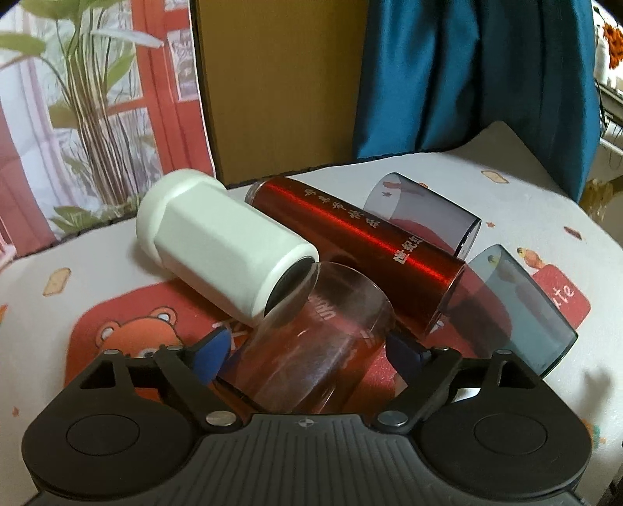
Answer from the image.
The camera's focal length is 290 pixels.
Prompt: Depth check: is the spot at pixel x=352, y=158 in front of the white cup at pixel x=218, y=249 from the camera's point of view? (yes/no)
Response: No

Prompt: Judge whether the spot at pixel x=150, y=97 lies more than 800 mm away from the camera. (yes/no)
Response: No

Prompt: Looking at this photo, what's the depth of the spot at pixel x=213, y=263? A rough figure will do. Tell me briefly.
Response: I'd say 177 mm.

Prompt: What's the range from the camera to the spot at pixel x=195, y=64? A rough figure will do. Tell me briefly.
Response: Depth: 415 mm.

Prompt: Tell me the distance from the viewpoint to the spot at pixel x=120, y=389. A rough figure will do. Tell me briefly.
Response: Depth: 64 mm.

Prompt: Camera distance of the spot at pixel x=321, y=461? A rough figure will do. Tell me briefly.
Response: The depth is 47 mm.

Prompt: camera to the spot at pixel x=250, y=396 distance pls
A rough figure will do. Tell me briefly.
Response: About 113 mm.

